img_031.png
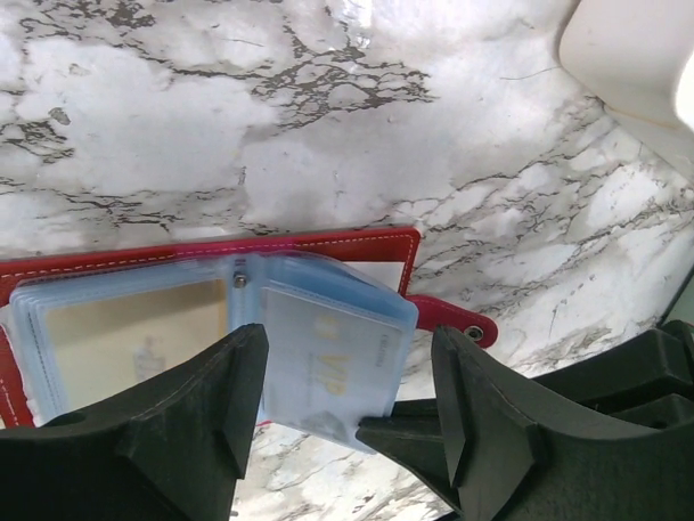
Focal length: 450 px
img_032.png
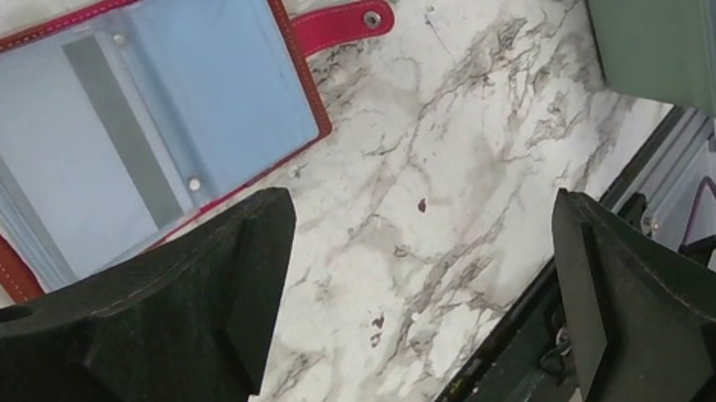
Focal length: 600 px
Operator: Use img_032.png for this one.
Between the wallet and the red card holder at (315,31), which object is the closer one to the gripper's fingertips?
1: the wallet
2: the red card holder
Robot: 1
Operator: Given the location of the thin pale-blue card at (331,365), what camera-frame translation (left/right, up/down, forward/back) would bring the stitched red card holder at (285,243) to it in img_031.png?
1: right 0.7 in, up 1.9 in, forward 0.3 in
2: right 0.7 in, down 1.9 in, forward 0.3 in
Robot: 2
